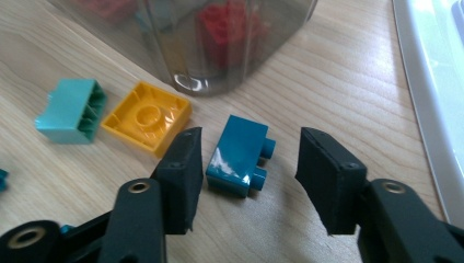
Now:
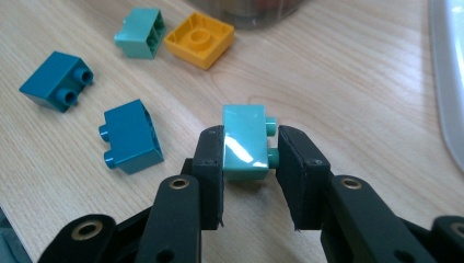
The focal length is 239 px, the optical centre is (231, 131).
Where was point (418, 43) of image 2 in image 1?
[398, 99]
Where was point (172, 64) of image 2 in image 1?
[116, 148]
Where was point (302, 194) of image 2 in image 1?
on the gripper
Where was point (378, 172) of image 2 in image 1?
out of view
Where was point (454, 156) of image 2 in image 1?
out of view
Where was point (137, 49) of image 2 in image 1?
[67, 136]
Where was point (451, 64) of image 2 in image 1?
[440, 131]
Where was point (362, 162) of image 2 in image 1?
out of view
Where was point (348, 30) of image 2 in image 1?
[322, 87]
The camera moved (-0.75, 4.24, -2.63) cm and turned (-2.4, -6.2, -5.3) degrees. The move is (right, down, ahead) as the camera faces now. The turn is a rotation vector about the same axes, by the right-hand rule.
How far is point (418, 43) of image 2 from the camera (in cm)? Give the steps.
In image 1: (398, 99)
Lens distortion: small
With the camera's turn undone = (398, 99) rotated by (2.4, 6.2, 5.3) degrees = (444, 104)
Disparity in y = 104 - 43 = 61 px
Pixels from centre = 104 - 131 = -27 px
Depth = (focal length × move down - pixels from centre × move ahead) / disparity = (239 × 4.24 - (-27) × (-2.63)) / 61 = (1013.36 - 71.01) / 61 = 942.35 / 61 = 15.4 cm
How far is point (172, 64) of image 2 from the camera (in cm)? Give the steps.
In image 1: (116, 148)
Lens distortion: small
With the camera's turn undone = (116, 148) rotated by (2.4, 6.2, 5.3) degrees = (146, 128)
Disparity in y = 128 - 64 = 64 px
Pixels from centre = 128 - 131 = -3 px
Depth = (focal length × move down - pixels from centre × move ahead) / disparity = (239 × 4.24 - (-3) × (-2.63)) / 64 = (1013.36 - 7.89) / 64 = 1005.47 / 64 = 15.7 cm
